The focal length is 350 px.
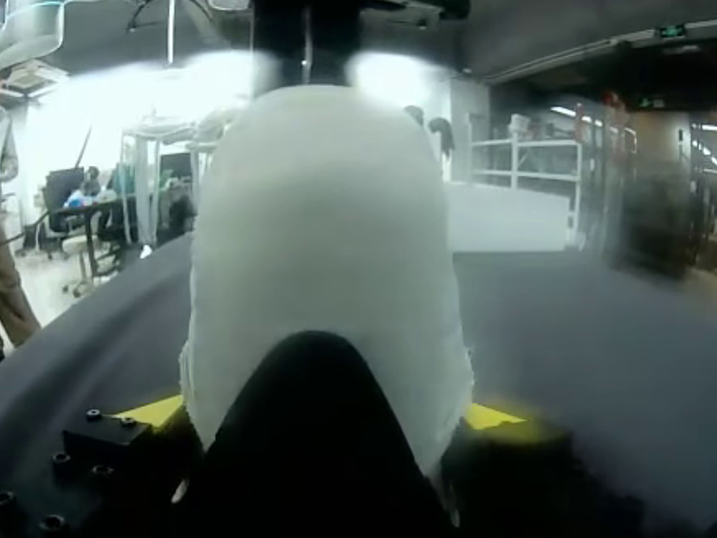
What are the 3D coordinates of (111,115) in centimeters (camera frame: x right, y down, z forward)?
(-328.2, -211.6, 348.5)

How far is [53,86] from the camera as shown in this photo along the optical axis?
3007mm

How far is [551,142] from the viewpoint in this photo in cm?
324.6

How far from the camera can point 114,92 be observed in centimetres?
341.7

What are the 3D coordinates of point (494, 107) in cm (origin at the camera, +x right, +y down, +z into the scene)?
(223.6, -256.9, 487.3)

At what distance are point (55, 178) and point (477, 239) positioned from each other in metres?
5.38

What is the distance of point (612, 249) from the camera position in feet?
9.57

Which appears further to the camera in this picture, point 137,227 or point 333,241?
point 137,227

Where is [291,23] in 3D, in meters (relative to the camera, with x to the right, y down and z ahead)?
(-0.024, -0.099, 0.113)

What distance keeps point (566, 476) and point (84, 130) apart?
543.8 centimetres

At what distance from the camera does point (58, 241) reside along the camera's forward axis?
11.527ft

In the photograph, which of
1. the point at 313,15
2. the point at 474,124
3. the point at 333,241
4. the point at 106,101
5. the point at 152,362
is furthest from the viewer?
the point at 474,124

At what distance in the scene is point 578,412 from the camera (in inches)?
5.57

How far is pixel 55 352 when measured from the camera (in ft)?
0.51

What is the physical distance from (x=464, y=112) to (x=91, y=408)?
18.710 feet

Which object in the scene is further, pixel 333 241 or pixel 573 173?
pixel 573 173

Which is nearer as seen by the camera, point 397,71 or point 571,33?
point 571,33

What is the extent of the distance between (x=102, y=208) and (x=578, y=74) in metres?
5.19

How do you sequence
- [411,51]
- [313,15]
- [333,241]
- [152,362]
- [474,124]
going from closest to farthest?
[333,241] < [313,15] < [152,362] < [411,51] < [474,124]

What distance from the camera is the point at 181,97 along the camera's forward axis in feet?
11.75

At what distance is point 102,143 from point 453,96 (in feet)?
16.95

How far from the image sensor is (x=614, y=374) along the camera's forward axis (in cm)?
17.2

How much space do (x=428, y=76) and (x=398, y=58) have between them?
527mm
